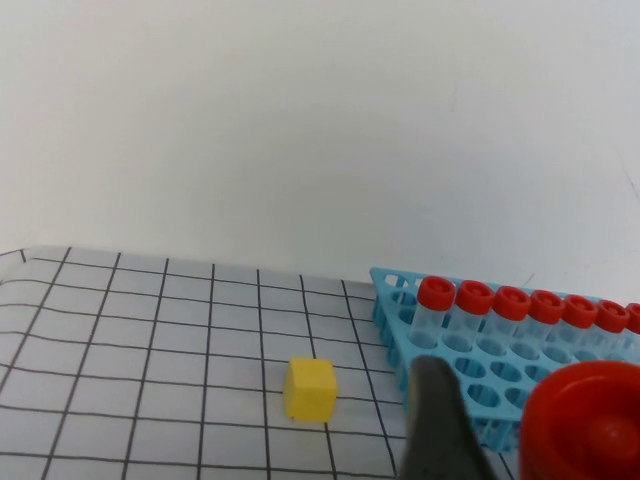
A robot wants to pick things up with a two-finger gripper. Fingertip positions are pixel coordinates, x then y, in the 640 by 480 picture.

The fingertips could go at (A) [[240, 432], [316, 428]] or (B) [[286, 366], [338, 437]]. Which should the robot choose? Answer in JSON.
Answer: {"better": "B", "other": "slips"}

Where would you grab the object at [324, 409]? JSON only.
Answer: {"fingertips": [[271, 397], [339, 402]]}

